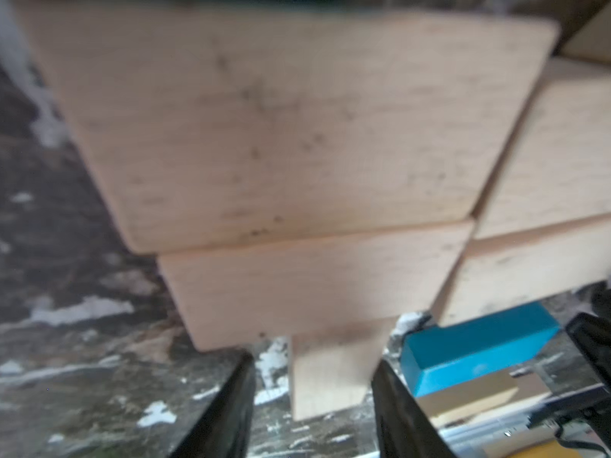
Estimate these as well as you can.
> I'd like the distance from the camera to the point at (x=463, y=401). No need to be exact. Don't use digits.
fifteen centimetres
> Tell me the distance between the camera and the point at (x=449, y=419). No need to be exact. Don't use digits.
sixteen centimetres
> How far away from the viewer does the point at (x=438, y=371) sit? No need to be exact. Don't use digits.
ten centimetres
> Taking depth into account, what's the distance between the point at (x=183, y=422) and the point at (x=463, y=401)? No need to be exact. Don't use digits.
sixteen centimetres
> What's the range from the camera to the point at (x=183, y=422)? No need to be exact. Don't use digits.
twelve centimetres
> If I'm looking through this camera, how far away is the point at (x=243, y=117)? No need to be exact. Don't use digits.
three centimetres
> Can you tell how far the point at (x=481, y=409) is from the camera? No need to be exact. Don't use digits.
sixteen centimetres
